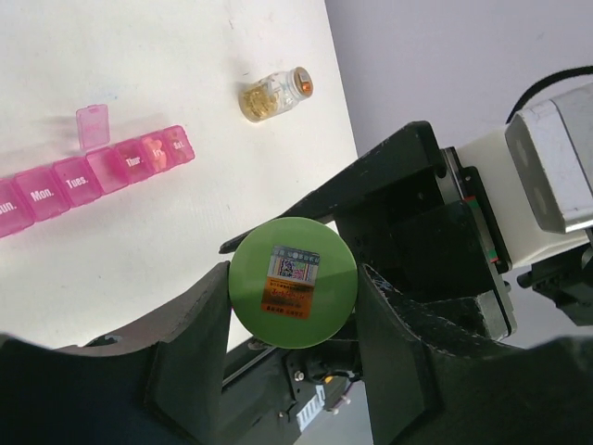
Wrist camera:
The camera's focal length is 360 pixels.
farther-by the containers at [82, 181] vs the green cap at [294, 269]: 166 millimetres
depth of the table at [186, 56]: 432 millimetres
closer: the point at [215, 31] or the point at [298, 144]: the point at [215, 31]
the point at [385, 103] depth estimate: 746 millimetres
the point at [55, 192] z-depth: 286 millimetres
